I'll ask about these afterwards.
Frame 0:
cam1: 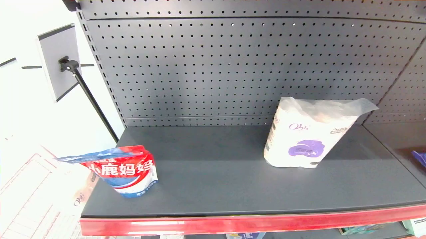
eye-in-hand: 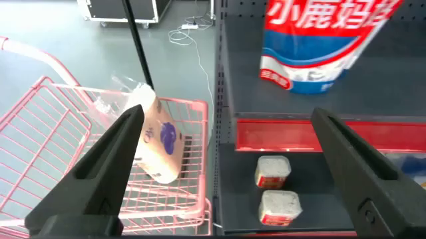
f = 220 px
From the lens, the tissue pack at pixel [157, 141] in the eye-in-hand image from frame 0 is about 506 millimeters away.
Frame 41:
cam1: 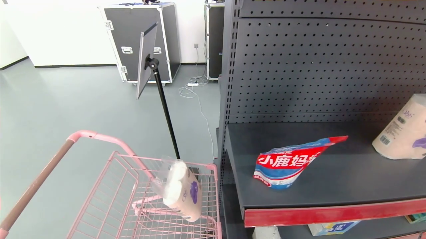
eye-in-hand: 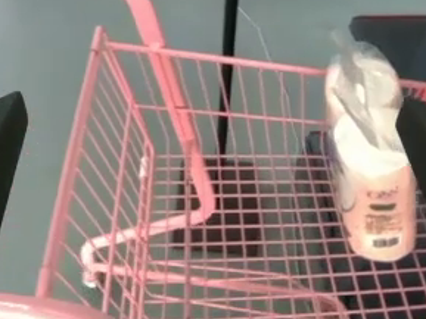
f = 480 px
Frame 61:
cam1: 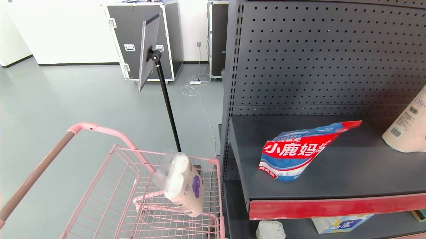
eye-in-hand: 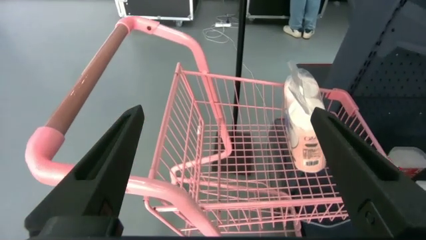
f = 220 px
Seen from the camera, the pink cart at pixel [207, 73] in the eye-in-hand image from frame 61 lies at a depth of 609 millimeters.
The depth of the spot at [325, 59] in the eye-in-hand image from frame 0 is 257 millimeters.
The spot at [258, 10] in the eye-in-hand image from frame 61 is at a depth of 2326 millimeters.
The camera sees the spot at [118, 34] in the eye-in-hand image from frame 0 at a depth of 2305 millimeters.
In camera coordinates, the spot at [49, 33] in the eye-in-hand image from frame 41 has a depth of 1778 millimeters.
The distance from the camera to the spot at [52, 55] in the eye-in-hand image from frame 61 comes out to 1975 millimeters.
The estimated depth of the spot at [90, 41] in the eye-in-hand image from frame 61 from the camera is 2149 millimeters.
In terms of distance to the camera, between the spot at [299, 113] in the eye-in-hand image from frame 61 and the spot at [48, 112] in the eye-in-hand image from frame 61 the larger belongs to the spot at [48, 112] in the eye-in-hand image from frame 61.
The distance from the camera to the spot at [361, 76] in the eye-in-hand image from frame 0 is 315 millimeters.
